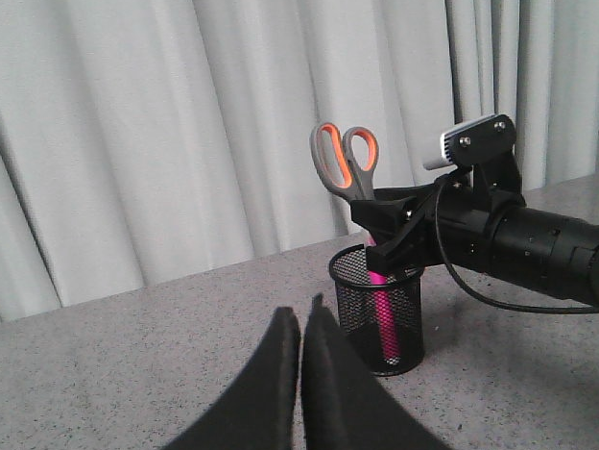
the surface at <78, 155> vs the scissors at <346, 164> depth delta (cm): 14.6
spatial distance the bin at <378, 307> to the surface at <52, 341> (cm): 38.9
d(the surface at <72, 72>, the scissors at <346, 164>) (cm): 35.9
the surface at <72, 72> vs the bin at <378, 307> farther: surface at <72, 72>
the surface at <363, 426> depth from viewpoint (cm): 6.8
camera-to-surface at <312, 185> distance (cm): 70.1
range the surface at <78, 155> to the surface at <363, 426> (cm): 59.3
